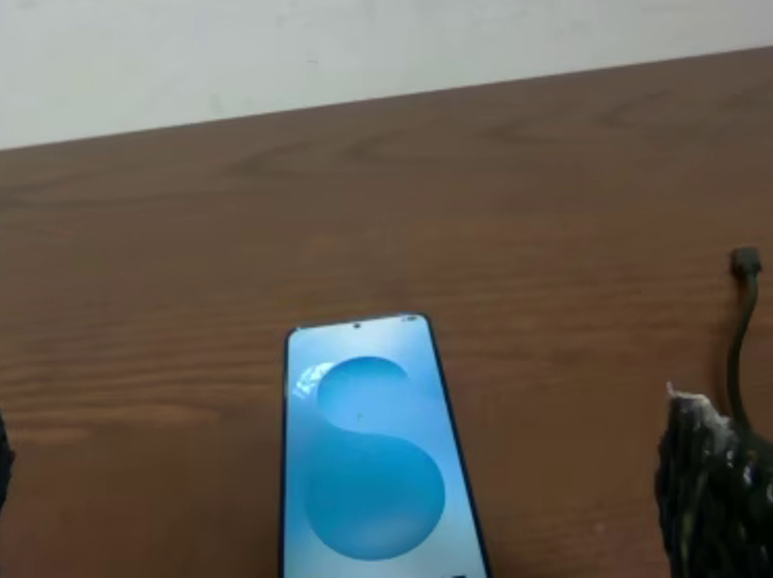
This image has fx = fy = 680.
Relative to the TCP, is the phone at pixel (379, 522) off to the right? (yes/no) yes
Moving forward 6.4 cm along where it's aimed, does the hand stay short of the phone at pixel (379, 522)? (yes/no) yes
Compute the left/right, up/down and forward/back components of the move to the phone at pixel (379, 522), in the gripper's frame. right: 1.3 cm, down: 14.8 cm and forward: 10.5 cm
